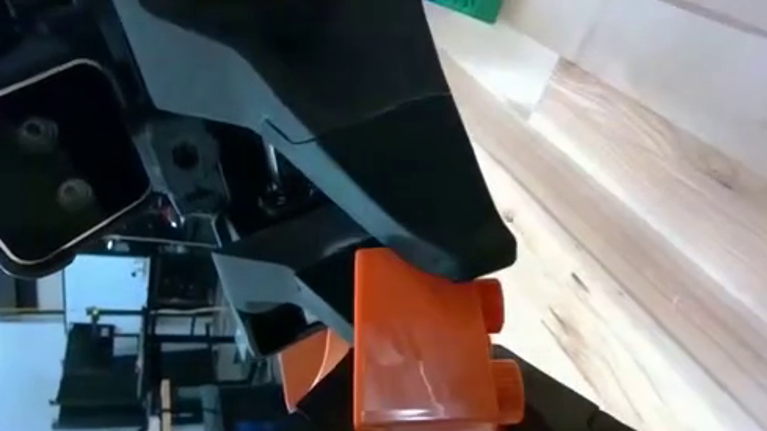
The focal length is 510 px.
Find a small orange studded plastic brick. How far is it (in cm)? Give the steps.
Position in the image: (424, 361)
Opposite edges: (353, 373), (519, 373)
Apparent size = 519 - 353 = 166 px
True size ≈ 2.5 cm
Depth = focal length × true size / apparent size = 510 × 2.5 / 166 = 7.7 cm
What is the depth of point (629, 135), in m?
0.269
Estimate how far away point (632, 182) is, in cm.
26.6
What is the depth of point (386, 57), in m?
0.091
